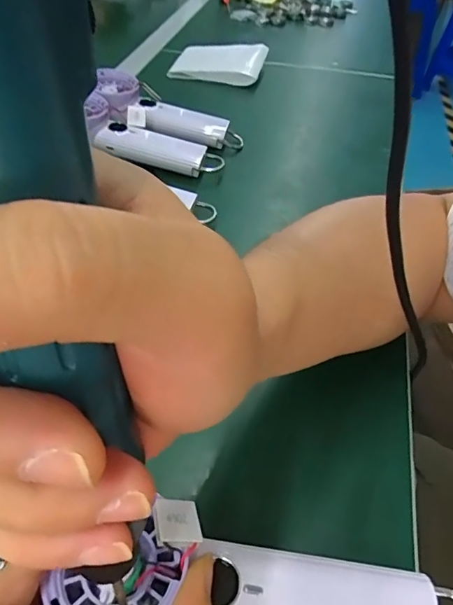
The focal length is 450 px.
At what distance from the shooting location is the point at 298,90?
679mm

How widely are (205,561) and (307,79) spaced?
0.704m

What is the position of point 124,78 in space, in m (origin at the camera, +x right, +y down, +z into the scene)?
(-0.123, -0.271, 0.542)

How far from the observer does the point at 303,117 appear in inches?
24.73

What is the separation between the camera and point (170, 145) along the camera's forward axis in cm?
49.6

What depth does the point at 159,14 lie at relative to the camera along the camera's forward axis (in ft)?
4.659

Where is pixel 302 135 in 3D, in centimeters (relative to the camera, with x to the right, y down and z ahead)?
(10.1, -22.3, 59.8)

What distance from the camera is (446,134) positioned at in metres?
2.493

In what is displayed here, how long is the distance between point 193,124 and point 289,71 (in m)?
0.290

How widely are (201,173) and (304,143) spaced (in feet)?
0.555

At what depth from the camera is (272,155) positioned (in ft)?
1.831

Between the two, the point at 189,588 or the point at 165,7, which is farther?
the point at 165,7

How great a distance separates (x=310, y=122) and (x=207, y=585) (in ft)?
1.895

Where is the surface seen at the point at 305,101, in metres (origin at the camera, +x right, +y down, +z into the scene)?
(0.116, -0.293, 0.655)

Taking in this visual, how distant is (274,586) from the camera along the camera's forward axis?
0.204m

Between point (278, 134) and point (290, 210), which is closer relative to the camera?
point (290, 210)

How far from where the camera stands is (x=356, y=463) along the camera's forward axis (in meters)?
0.287

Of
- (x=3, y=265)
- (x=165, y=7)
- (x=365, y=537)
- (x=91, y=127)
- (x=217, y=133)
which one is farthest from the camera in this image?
(x=165, y=7)

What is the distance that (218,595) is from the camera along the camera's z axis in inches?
7.84

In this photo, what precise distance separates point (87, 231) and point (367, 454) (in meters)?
0.271

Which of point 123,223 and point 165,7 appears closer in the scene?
point 123,223

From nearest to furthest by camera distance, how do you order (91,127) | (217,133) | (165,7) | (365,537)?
(365,537)
(91,127)
(217,133)
(165,7)

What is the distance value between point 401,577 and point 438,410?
54.9cm
